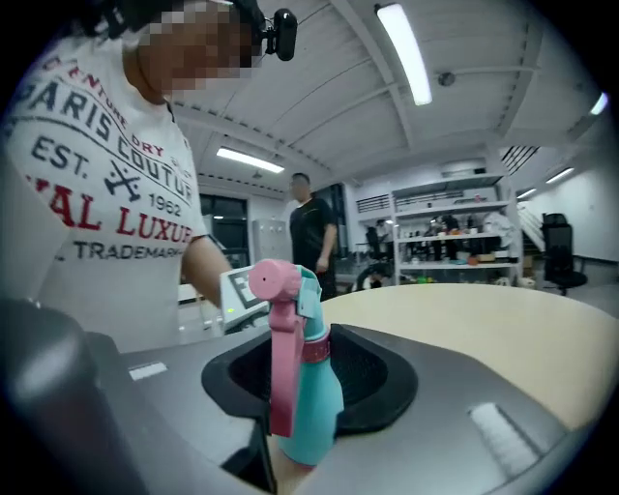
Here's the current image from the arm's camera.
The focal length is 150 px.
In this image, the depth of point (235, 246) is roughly 3.72 m.
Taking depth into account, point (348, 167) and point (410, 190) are 1.53 m apart.
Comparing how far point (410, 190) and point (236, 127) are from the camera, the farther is point (410, 190).
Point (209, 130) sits 1.52 m from the camera.
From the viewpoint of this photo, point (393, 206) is 2.13 m away.
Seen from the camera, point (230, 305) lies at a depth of 0.14 m.
